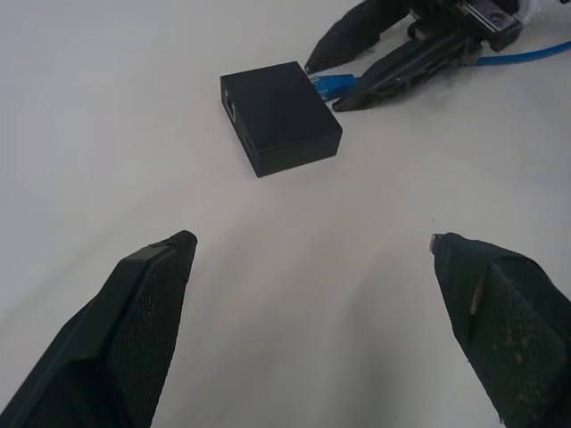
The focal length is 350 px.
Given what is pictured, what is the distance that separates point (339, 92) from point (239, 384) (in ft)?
0.514

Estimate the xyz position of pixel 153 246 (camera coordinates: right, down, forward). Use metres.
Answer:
(-0.033, 0.008, 0.088)

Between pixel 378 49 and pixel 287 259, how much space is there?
0.528ft

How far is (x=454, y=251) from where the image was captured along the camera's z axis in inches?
3.44

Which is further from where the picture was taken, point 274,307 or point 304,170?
point 304,170

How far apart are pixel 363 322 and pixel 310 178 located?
0.243ft

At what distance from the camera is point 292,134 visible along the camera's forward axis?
16.6 centimetres

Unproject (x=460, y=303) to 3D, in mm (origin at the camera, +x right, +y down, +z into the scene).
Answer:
(42, 21, 83)

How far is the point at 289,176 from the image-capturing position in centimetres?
17.7

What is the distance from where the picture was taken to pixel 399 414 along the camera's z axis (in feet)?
0.403

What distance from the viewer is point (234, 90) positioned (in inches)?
7.00

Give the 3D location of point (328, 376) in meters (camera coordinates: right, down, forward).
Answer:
(0.016, 0.060, 0.129)

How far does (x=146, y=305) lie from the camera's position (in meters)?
0.069

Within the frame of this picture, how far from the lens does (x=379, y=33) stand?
0.219 metres

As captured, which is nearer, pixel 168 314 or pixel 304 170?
pixel 168 314

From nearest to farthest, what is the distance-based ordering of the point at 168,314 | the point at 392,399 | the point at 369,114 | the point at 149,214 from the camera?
1. the point at 168,314
2. the point at 392,399
3. the point at 149,214
4. the point at 369,114

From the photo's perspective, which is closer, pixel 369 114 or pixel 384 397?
pixel 384 397

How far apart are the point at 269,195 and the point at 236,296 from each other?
0.053 metres

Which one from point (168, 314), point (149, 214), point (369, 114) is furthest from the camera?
point (369, 114)

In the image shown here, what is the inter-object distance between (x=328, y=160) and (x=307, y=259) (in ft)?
0.190

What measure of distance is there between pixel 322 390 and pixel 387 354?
28 millimetres

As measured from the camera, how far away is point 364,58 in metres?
0.223

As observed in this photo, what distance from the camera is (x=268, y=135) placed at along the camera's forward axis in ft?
0.539
